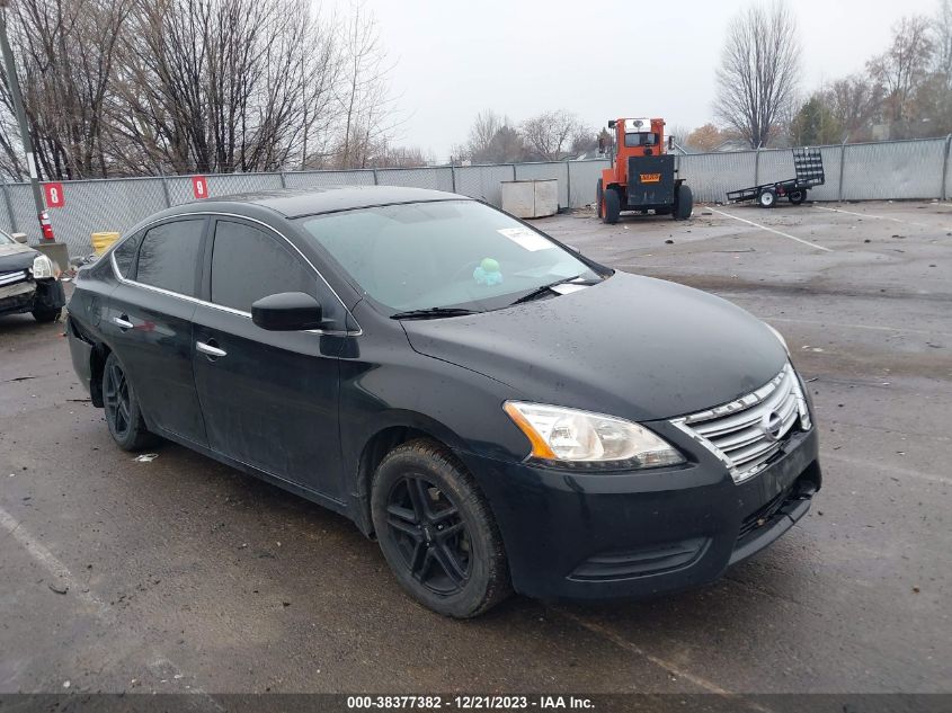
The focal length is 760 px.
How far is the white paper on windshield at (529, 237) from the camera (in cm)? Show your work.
Opposite edges: (498, 230), (555, 246)
Physical span: about 33.0 cm
Span in the image = sqrt((555 - 498)^2 + (246 - 230)^2) = 59 px
Distance = focal length * physical span / span in the image = 760 * 33.0 / 59 = 425.1 cm
